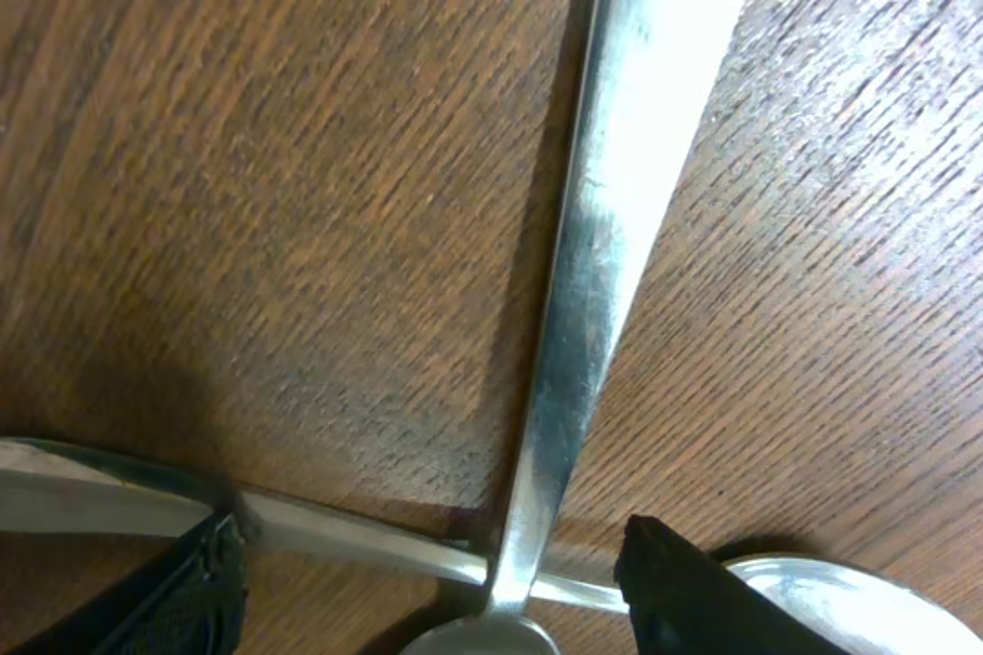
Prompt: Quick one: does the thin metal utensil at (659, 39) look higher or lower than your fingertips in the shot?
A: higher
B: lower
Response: A: higher

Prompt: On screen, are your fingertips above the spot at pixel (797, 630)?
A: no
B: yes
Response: B: yes

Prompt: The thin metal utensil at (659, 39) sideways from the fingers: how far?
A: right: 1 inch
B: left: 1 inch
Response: A: right: 1 inch

